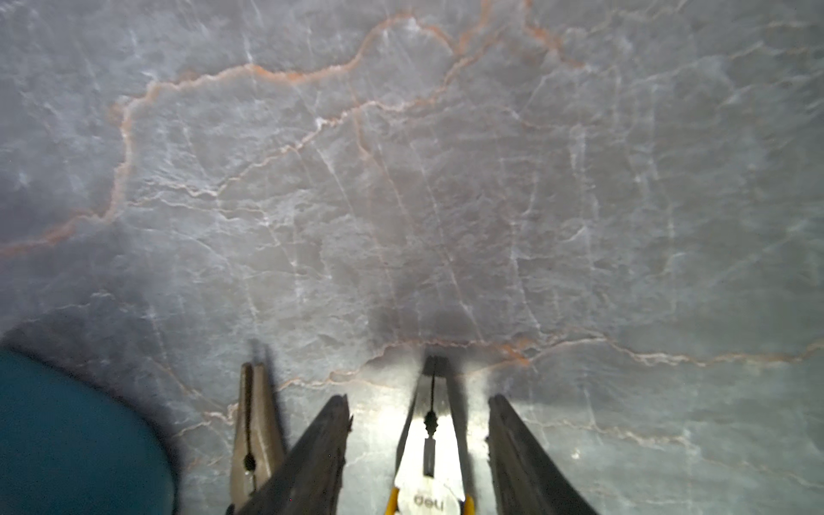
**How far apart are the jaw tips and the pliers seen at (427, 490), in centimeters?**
2.3

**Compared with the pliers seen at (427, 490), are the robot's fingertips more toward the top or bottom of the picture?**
top

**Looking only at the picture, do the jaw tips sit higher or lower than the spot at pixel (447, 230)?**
lower

